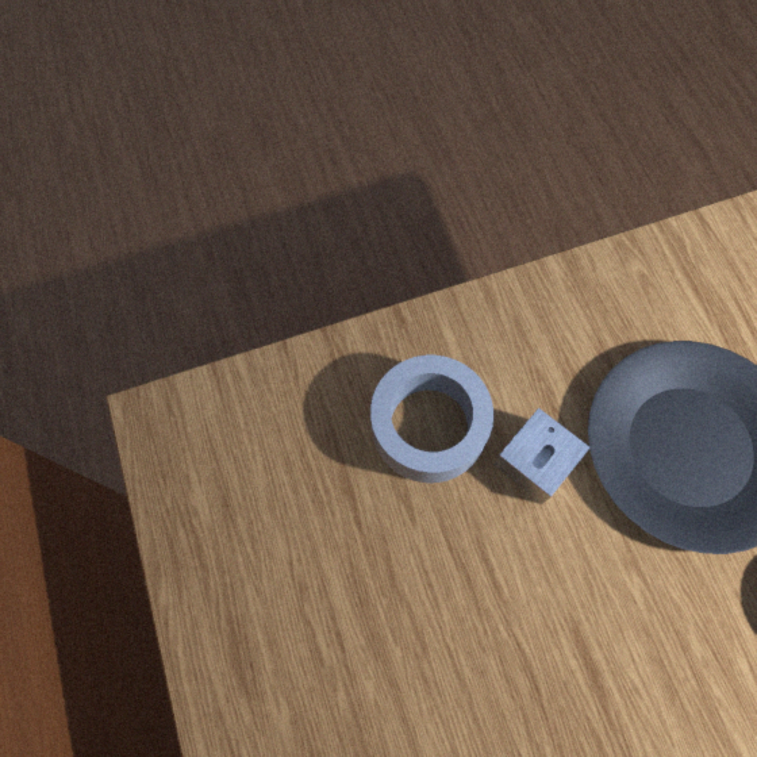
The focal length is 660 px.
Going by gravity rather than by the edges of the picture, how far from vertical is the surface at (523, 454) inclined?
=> 90 degrees
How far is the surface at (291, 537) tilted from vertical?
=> 90 degrees
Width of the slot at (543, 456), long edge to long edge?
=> 1 centimeter
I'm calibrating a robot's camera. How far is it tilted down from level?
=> 70 degrees
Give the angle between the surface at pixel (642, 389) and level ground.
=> 22 degrees
